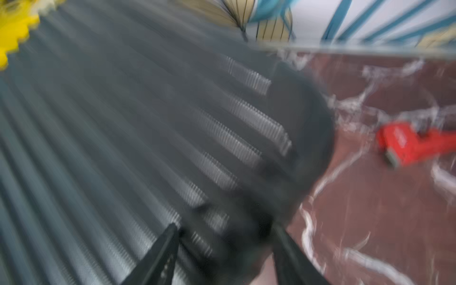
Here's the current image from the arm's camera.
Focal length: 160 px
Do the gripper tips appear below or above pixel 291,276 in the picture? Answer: Above.
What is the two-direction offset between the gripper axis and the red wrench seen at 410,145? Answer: Right 10.8 inches, then down 0.9 inches.
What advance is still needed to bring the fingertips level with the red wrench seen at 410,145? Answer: 5.9 inches.
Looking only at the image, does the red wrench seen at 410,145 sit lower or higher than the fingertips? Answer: Higher.
